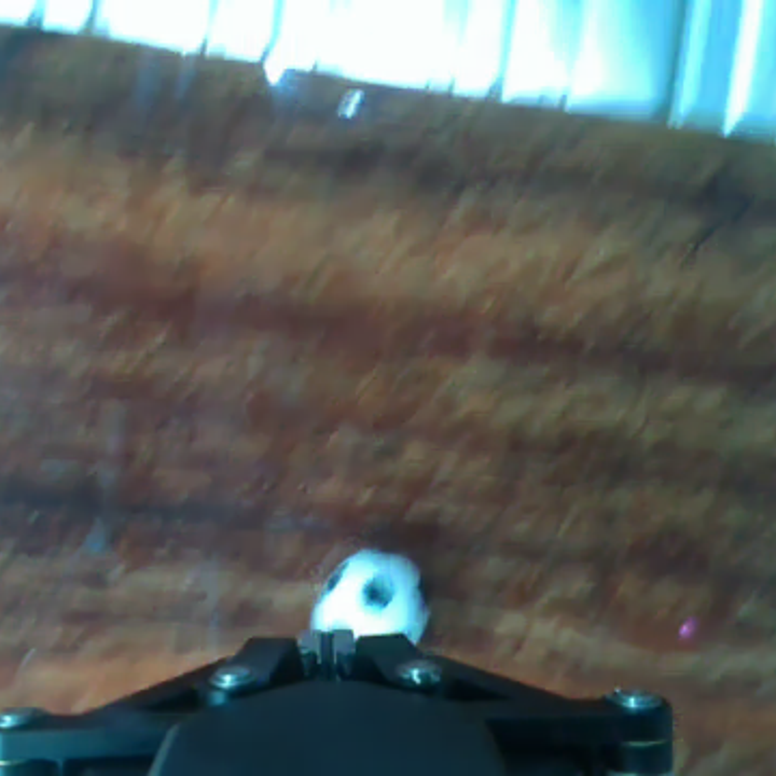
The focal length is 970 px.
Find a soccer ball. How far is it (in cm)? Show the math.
Pixel: (369, 604)
Edges: (324, 587), (422, 600)
Size in the image = √((422 - 324)² + (600 - 587)²) = 99 px
Real size ≈ 3.3 cm
Distance = focal length · real size / size in the image = 970 · 3.3 / 99 = 32.3 cm
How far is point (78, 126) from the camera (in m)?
0.33
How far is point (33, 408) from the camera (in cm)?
33.1
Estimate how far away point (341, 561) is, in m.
0.34
